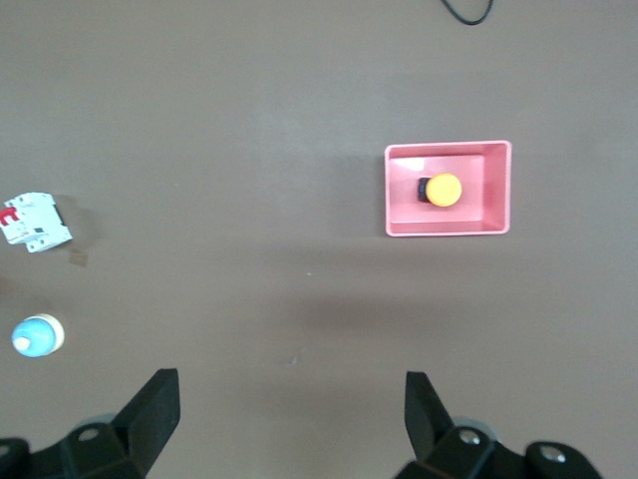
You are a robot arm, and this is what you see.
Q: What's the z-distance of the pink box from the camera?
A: about 49.8 centimetres
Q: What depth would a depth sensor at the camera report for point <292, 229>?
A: about 54.9 centimetres
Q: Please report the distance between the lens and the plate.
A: I can't see the plate here.
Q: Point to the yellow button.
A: <443, 189>
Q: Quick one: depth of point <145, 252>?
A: about 57.1 centimetres
